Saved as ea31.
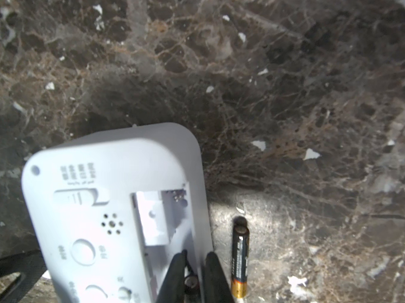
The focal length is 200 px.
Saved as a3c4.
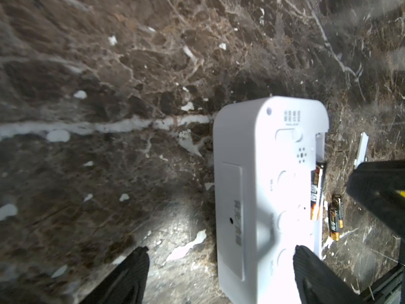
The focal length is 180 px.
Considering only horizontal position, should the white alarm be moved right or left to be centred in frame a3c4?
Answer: left
